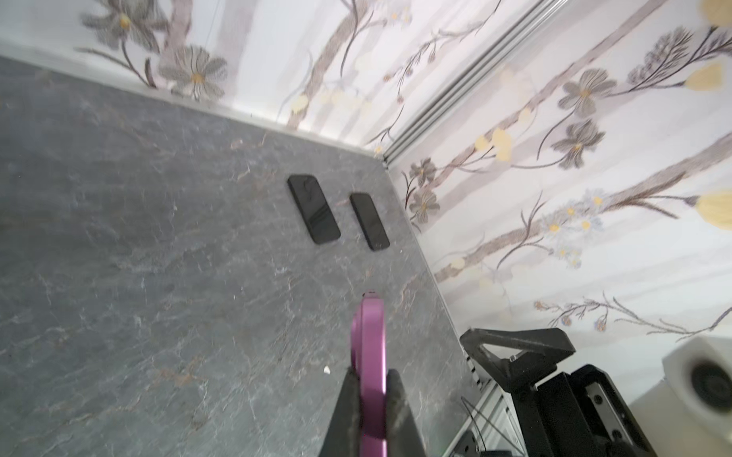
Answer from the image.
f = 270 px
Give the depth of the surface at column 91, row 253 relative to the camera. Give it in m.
~0.311m
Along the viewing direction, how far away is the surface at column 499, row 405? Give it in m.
~0.702m
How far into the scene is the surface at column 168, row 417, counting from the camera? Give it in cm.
~29.2cm
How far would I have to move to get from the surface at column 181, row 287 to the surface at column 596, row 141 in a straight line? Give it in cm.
~83.6cm
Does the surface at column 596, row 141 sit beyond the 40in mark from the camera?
no
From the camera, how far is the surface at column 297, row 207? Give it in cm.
~54.7cm
